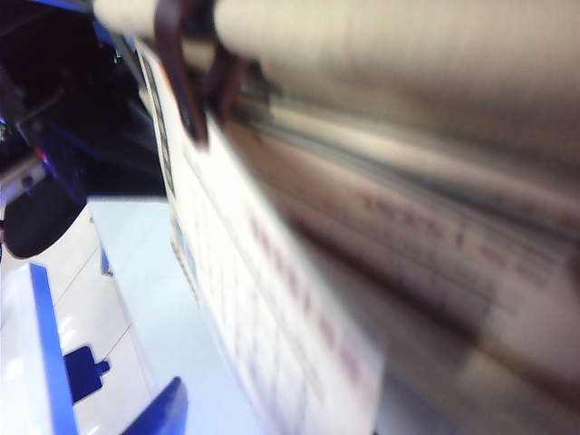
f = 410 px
How much distance separates the camera from the point at 33,105? I need it in mm. Answer in JSON. -> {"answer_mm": 189}
Along the viewing direction, how far away is the point at 74,392? I need it in mm. Answer in JSON. -> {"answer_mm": 410}
Which is farther out, the point at 21,288 or the point at 149,282? Answer in JSON. -> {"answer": "point at 21,288"}
How far does the point at 85,169 lie from the point of view of this shot? I need it in mm. Answer in JSON. -> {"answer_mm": 205}
